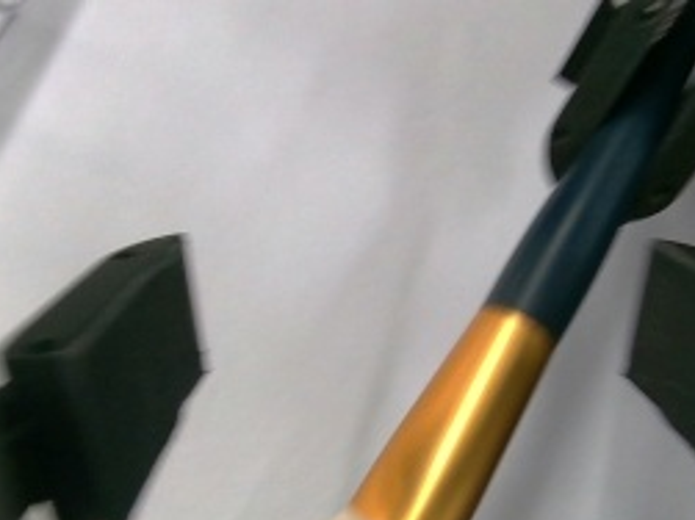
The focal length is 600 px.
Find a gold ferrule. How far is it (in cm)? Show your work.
Location: (419, 490)
Opposite edges: (417, 403), (500, 453)
Span in pixels = √((500 - 417)² + (453 - 403)²) = 97 px
True span ≈ 1.8 cm
Depth = focal length × true span / span in pixels = 600 × 1.8 / 97 = 11.1 cm
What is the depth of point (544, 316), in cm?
11.3
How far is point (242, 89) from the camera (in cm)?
21.9
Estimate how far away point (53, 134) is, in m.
0.215
